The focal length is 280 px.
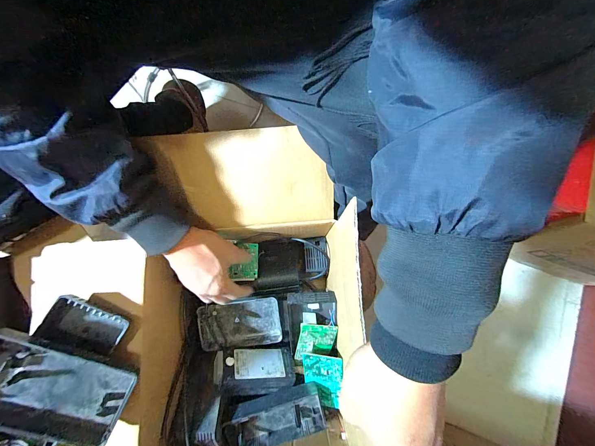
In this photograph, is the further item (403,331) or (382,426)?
(382,426)

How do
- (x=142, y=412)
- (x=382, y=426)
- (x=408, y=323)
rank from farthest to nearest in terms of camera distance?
(x=142, y=412), (x=382, y=426), (x=408, y=323)

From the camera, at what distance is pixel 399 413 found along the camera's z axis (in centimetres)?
19.1

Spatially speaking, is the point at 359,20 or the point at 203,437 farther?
the point at 203,437

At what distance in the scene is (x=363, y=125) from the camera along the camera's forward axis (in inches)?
8.69

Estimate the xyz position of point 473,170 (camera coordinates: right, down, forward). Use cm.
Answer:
(8.9, -2.7, 14.0)

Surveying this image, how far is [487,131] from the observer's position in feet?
0.451

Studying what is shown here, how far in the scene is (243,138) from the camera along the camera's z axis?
36.2cm

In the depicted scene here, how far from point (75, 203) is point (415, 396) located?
34.7 centimetres

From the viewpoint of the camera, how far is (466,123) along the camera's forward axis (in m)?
0.141

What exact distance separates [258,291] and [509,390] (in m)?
0.629

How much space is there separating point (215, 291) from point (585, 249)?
2.021 ft

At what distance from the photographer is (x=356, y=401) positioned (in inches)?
8.16

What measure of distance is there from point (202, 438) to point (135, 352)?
0.172 m

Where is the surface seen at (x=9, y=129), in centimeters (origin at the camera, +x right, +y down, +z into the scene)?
(-25.2, -8.2, 24.0)

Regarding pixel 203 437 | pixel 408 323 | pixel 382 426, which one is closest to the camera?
pixel 408 323

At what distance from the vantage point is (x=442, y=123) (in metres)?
0.145

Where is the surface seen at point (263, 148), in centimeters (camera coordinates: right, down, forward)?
(-4.6, -10.0, 36.9)

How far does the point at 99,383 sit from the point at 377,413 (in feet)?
1.105

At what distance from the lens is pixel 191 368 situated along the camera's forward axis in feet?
1.584

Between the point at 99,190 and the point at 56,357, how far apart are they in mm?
213

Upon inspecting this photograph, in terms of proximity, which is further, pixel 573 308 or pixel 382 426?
pixel 573 308

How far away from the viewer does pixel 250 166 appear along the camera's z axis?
378 mm
